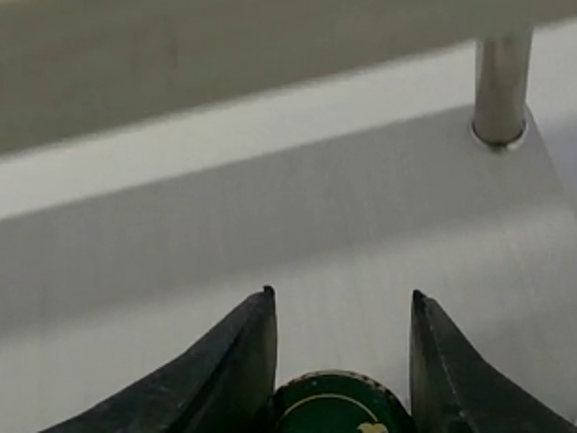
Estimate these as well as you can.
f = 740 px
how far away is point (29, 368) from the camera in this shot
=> 0.352 m
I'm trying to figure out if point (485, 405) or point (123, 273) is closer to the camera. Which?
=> Point (485, 405)
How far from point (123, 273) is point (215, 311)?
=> 0.053 m
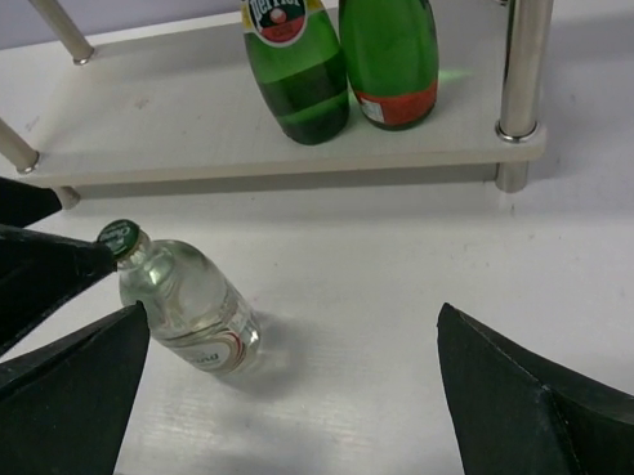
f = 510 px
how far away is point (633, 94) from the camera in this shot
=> 0.448 m
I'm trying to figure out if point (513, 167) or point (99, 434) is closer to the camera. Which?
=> Point (99, 434)
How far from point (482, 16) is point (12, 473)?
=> 0.483 m
